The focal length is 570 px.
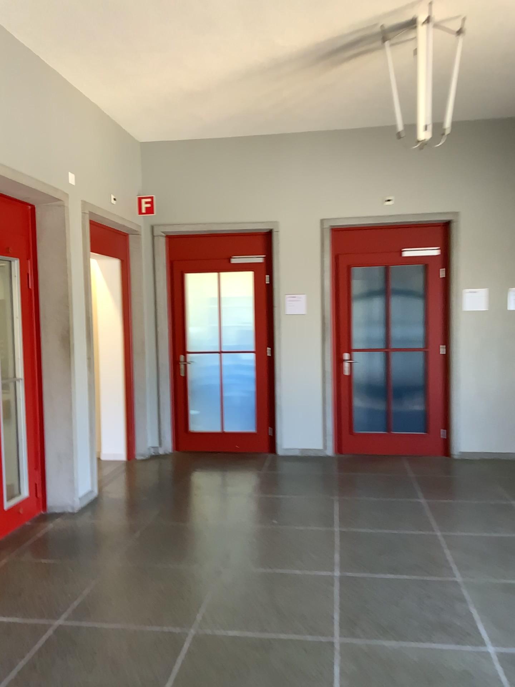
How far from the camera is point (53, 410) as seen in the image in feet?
14.4

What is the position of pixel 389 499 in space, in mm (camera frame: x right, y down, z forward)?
(1039, 1278, 4480)

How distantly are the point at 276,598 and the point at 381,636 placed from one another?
595 millimetres

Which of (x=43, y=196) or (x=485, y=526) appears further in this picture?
(x=43, y=196)

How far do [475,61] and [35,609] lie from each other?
4.56 metres

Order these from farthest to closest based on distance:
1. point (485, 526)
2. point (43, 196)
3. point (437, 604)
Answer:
point (43, 196), point (485, 526), point (437, 604)

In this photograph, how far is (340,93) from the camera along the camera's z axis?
4793mm

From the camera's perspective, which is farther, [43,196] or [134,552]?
[43,196]

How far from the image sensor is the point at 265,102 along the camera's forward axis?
16.4 feet

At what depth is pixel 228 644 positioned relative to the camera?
103 inches

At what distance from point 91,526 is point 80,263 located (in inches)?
78.2

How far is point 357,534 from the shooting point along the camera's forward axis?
151 inches

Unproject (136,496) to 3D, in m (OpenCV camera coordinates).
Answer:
(-0.98, 1.32, 4.70)

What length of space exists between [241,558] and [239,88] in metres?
3.56

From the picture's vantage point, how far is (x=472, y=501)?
14.5 feet

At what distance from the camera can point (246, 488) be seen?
4.84 m

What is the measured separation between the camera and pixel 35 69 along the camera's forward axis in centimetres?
394

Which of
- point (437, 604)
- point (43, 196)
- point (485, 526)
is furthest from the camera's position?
point (43, 196)

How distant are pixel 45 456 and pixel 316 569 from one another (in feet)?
7.46

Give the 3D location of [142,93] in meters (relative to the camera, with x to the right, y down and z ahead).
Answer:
(-0.96, -2.04, 4.81)

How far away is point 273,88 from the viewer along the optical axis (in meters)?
4.66

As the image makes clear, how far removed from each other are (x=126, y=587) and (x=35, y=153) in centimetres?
287

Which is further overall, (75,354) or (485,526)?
(75,354)
